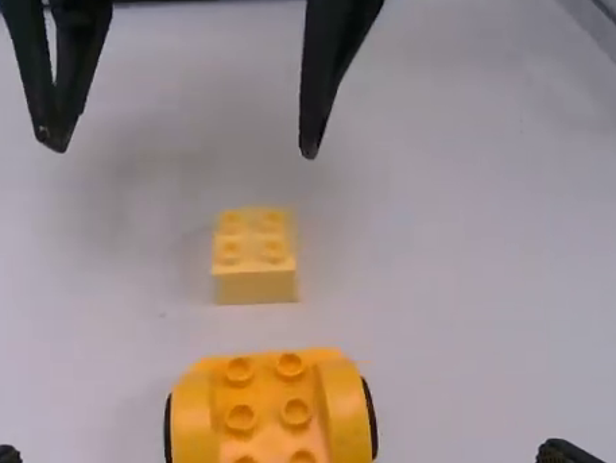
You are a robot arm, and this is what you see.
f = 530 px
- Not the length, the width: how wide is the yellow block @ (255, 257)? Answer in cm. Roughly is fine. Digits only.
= 3
